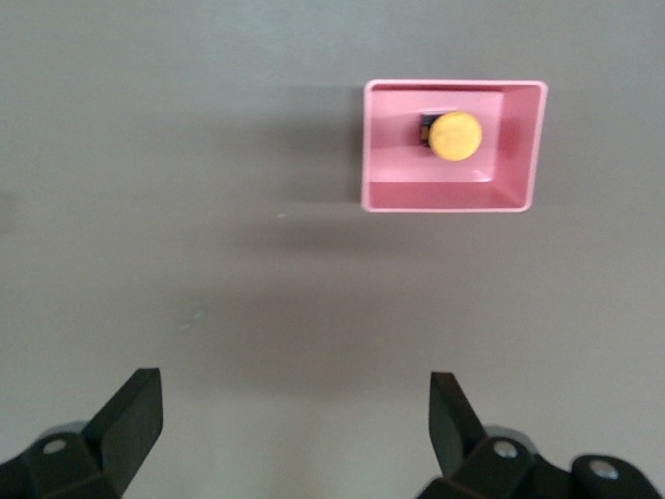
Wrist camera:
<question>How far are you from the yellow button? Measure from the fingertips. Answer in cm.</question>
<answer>about 25.5 cm</answer>
